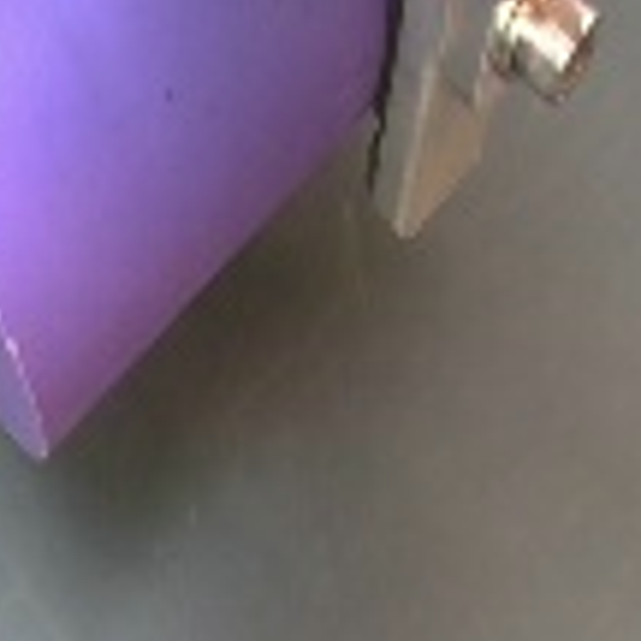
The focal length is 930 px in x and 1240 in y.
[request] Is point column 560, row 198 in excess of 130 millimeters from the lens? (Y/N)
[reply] Y
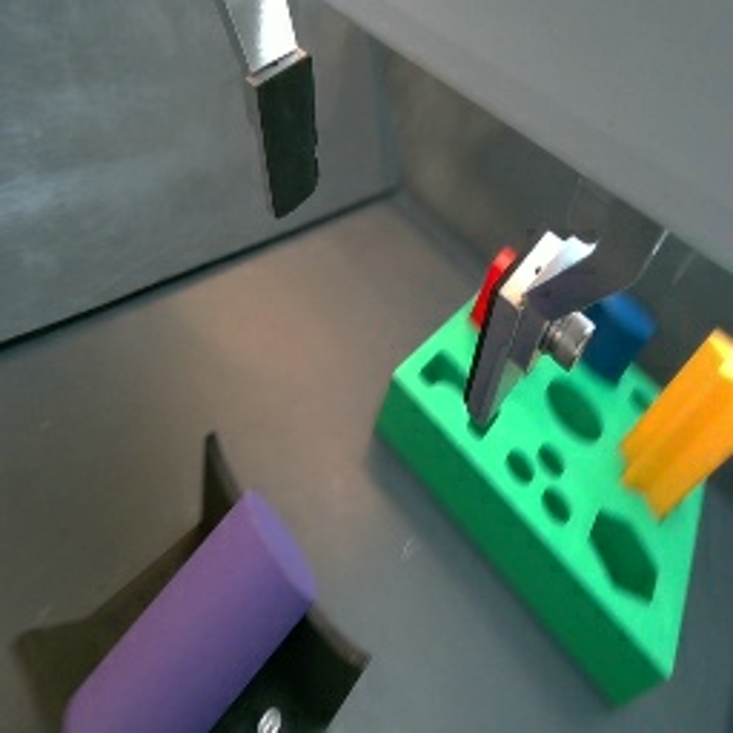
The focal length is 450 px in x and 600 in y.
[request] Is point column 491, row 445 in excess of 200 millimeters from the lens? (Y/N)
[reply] Y
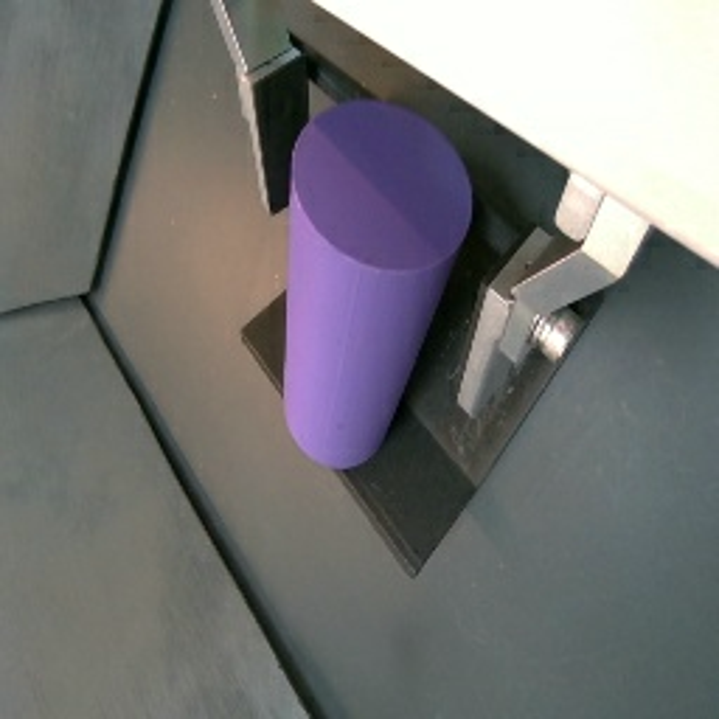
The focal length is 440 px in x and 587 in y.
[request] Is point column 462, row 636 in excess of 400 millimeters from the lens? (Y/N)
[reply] N
